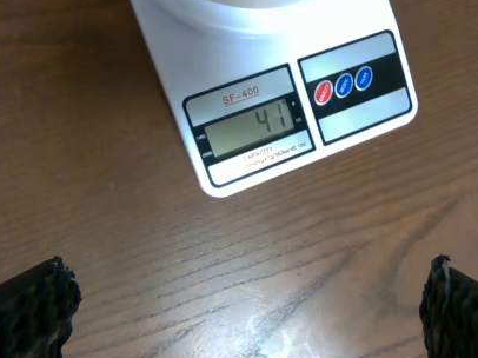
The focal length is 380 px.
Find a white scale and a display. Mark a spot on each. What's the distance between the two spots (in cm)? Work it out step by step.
White scale: pixel (281, 98), depth ≈ 22.8 cm
Display: pixel (258, 124), depth ≈ 22.6 cm
Offset in the image plane ≈ 2.1 cm
Depth offset = 22.8 − 22.6 = 0.2 cm
Total distance = √(offset in the image plane² + depth offset²) = √(2.1² + 0.2²) = 2.1 cm
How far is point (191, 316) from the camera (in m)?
0.232
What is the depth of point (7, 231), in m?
0.214
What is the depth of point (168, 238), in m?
0.231
